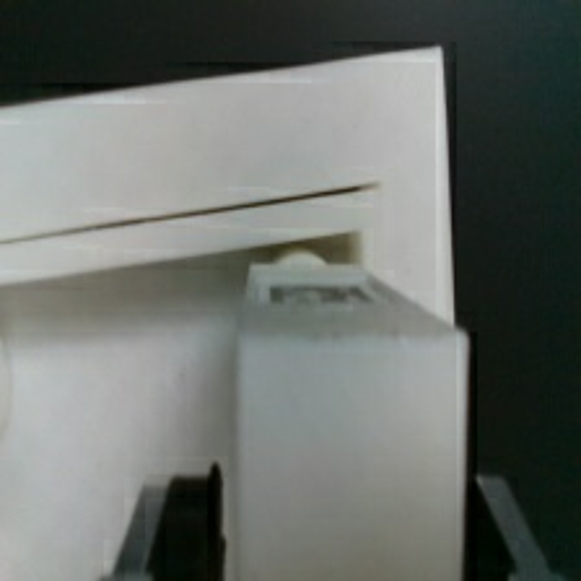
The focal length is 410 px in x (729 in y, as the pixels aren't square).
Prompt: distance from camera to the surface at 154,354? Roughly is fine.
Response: 14 centimetres

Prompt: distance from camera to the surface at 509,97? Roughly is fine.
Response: 15 centimetres

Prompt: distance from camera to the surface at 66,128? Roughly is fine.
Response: 11 centimetres

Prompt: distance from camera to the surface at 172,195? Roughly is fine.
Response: 11 centimetres

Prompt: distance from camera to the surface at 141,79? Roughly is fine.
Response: 14 centimetres

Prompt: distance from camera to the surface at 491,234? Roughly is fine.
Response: 15 centimetres

